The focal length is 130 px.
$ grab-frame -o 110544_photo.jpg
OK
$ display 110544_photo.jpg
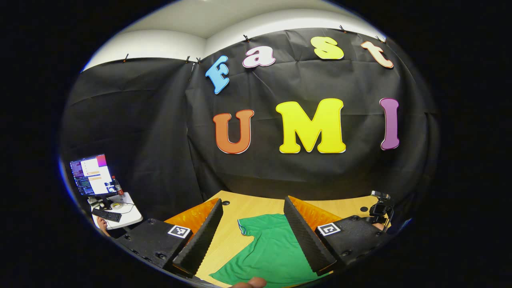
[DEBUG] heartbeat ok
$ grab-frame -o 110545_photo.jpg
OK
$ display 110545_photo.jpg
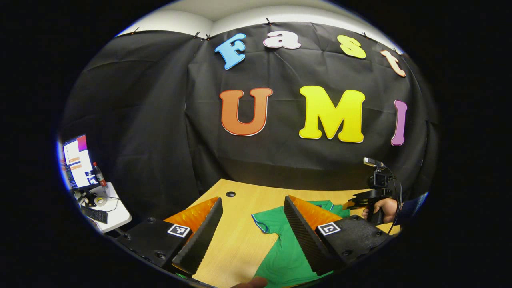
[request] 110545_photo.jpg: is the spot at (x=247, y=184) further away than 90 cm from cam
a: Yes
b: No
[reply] b
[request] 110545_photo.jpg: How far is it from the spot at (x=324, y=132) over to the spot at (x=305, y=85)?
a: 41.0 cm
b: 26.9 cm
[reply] b
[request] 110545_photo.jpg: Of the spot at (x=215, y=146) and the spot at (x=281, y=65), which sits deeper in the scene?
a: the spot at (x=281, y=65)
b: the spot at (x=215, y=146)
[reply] b
